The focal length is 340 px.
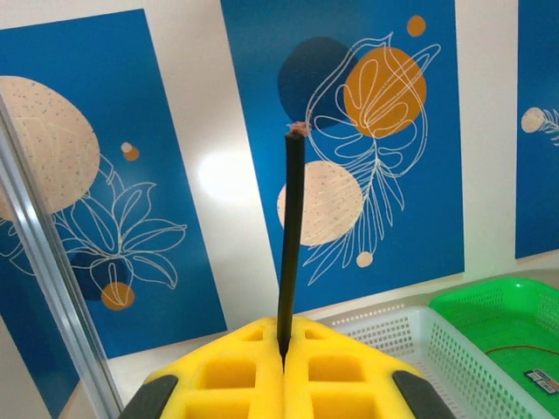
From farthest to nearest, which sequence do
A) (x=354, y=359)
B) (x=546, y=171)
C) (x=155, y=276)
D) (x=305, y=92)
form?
1. (x=546, y=171)
2. (x=155, y=276)
3. (x=305, y=92)
4. (x=354, y=359)

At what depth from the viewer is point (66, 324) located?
62.8cm

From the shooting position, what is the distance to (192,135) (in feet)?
2.004

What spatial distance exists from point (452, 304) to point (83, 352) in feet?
2.491

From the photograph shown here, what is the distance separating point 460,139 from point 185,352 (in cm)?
71.5

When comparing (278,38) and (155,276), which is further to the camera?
(155,276)

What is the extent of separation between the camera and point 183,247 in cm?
66.1

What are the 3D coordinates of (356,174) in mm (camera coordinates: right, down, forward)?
(150, -68, 672)

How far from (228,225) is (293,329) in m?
0.585

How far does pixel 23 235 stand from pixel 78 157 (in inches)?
6.21

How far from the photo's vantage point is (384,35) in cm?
61.3

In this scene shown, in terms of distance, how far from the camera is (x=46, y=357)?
574 millimetres

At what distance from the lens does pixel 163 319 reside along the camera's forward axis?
0.694 m

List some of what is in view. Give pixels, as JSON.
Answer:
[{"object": "upright black wire", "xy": [290, 236]}]

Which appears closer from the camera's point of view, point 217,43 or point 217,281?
point 217,43

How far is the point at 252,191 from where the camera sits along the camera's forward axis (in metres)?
0.652

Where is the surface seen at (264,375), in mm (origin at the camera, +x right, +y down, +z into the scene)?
(-3, 32, 66)

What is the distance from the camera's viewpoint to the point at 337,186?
67.3cm
